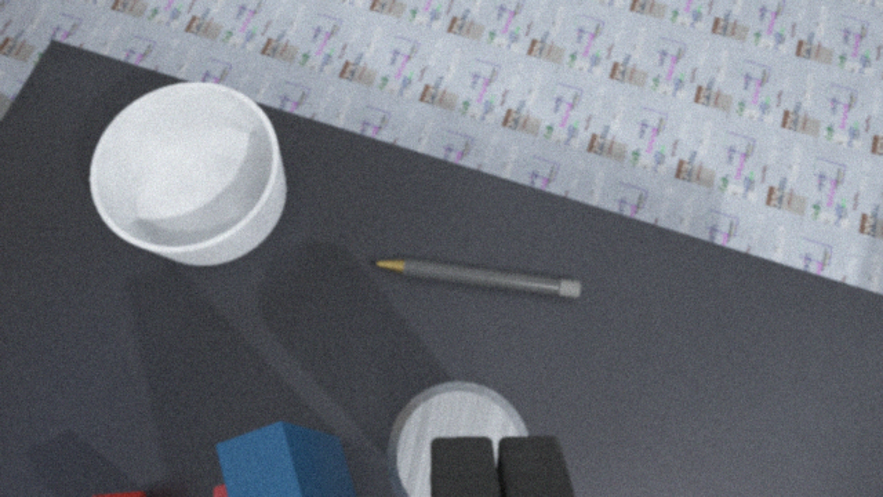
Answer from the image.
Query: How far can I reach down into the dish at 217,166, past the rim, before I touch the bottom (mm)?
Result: 40
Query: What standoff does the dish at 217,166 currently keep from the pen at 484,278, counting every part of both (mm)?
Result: 64
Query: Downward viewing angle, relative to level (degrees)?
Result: 71
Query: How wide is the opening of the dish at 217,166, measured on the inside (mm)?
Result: 101
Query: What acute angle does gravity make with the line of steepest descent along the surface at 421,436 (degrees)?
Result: 90
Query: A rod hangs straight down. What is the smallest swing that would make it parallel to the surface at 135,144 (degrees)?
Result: 8
